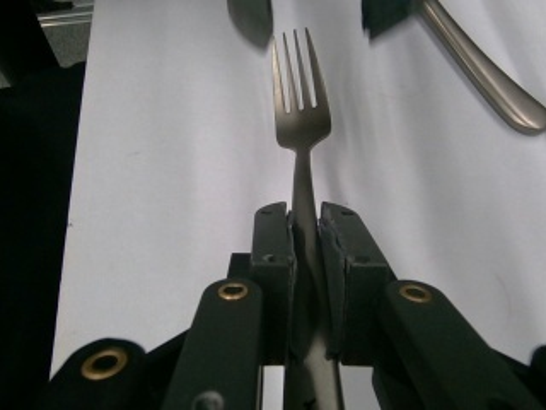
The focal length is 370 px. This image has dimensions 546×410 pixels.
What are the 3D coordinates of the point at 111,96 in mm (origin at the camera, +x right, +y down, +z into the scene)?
(-86, -58, 195)

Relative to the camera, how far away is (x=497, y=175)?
0.556ft

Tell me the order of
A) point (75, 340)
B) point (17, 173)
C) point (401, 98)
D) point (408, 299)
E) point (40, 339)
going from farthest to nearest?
point (17, 173) → point (40, 339) → point (401, 98) → point (75, 340) → point (408, 299)

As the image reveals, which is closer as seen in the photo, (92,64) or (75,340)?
(75,340)

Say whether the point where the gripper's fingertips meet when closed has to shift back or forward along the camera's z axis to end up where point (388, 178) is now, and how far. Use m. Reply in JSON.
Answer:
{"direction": "forward", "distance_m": 0.059}

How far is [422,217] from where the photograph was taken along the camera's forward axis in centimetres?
16.3

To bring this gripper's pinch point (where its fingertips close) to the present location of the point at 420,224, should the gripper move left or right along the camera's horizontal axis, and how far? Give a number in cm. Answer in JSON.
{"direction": "right", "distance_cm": 5.7}

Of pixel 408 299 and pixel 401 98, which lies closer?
pixel 408 299

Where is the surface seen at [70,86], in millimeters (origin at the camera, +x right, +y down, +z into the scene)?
(-149, -87, 269)

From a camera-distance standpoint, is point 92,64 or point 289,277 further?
point 92,64

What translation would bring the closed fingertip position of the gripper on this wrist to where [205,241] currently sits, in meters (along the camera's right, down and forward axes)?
(-0.036, 0.010, 0.051)

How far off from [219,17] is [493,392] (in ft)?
0.722

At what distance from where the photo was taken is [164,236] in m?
0.165

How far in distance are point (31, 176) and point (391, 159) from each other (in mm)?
217

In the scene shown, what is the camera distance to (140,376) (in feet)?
0.177

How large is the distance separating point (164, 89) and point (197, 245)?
0.089 meters

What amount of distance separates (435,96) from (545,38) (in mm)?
73

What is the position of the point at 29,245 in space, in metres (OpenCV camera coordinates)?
(-0.145, 0.024, 0.218)

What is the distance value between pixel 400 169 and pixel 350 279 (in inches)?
4.45

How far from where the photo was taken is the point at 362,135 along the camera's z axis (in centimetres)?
18.0

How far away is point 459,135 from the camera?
178 mm

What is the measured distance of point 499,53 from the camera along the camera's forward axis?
0.196 metres

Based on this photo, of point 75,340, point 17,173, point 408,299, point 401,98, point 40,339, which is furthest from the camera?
point 17,173

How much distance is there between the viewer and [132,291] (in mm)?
156

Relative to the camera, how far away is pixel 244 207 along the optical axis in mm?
169

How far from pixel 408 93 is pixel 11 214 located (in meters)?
0.239

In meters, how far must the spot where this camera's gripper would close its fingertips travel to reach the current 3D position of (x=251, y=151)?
0.076
